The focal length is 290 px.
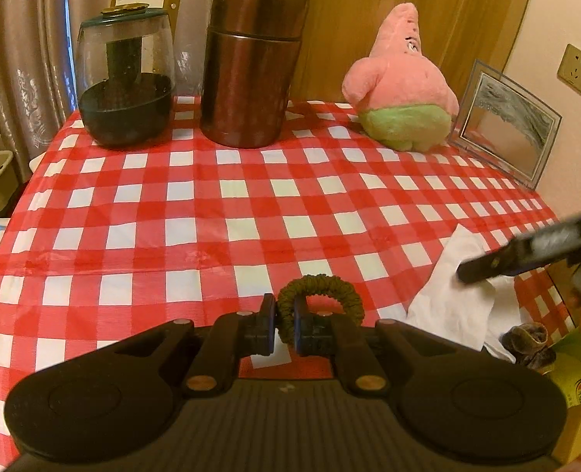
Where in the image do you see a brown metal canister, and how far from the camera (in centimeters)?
[252, 67], 26.5 centimeters

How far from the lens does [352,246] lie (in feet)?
0.861

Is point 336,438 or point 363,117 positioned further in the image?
point 363,117

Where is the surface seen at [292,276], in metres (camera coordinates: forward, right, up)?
(0.229, 0.001, -0.032)

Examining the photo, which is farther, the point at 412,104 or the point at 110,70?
the point at 412,104

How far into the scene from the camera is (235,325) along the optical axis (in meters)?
0.093

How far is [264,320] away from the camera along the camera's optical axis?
0.107 metres

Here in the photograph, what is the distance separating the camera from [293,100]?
1.448 ft

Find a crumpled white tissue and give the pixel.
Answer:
(453, 291)

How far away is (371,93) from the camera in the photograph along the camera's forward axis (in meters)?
0.341

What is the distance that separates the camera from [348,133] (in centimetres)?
39.3

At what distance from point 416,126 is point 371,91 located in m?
0.078

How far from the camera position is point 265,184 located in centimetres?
29.5

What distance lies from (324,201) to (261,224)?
7.5 cm

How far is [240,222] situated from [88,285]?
0.143 metres

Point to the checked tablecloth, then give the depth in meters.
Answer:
(255, 202), 0.275 meters

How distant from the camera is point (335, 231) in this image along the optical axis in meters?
0.271

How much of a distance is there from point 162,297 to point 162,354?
5.42 inches

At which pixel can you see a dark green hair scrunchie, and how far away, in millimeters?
[329, 291], 154 millimeters

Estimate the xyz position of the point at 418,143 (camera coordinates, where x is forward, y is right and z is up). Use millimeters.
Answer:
(387, 192, 137)

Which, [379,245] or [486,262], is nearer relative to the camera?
[486,262]
